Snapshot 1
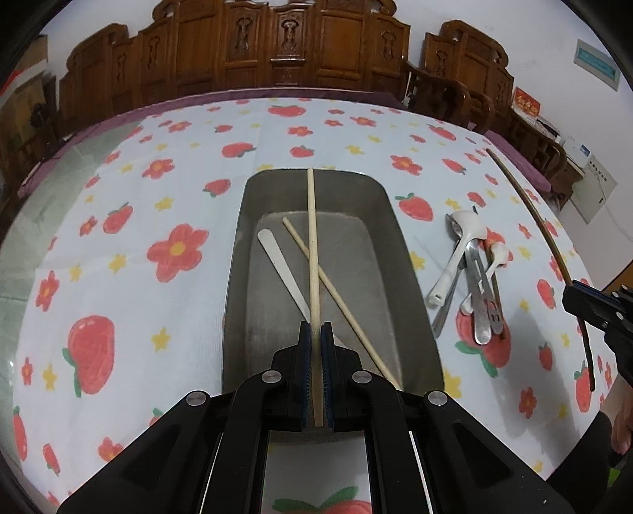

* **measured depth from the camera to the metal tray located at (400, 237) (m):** 0.18
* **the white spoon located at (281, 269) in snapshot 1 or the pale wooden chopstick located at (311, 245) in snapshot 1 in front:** pale wooden chopstick
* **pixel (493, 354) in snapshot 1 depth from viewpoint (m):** 0.18
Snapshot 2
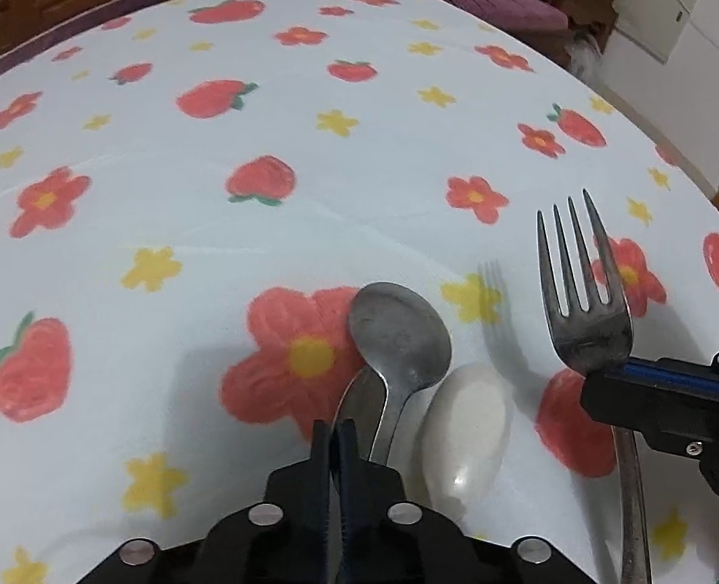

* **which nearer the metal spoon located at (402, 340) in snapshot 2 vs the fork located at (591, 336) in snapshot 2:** fork
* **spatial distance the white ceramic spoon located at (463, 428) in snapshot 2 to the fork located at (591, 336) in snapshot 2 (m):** 0.05
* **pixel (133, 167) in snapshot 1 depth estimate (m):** 0.29
